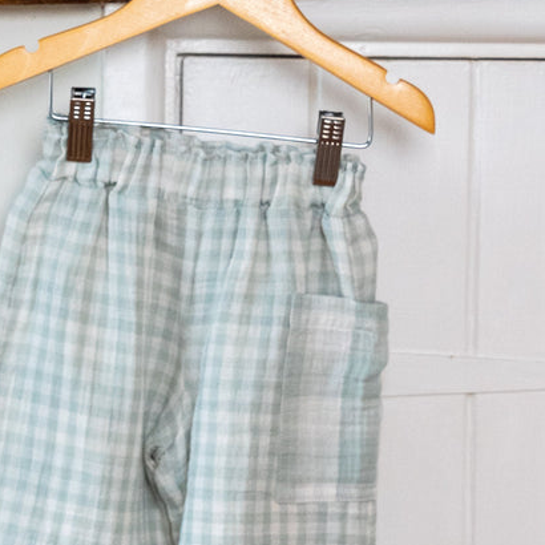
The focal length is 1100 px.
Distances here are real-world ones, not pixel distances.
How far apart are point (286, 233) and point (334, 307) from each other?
3.6 inches

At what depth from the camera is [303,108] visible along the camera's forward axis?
1.21 meters

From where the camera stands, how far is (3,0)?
1.16 meters

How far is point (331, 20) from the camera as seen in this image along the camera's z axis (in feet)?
3.92

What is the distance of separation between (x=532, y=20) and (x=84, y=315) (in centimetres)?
57

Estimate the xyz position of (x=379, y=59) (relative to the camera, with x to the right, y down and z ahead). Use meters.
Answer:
(0.11, -0.23, 1.22)

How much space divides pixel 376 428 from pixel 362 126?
34cm

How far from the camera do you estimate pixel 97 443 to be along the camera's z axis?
3.42ft

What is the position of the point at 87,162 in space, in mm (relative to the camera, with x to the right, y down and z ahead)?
(-186, -110, 1093)

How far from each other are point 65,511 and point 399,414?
38 cm

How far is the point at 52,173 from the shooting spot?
1088 millimetres

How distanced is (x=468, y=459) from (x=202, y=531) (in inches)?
13.5

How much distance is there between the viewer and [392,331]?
1.21m

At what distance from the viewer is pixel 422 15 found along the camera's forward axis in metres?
1.19

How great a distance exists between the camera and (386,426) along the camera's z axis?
1201 millimetres

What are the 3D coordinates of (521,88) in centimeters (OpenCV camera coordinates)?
(27, -20, 123)

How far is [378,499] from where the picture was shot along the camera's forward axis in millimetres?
1200

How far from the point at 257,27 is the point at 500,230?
35 centimetres
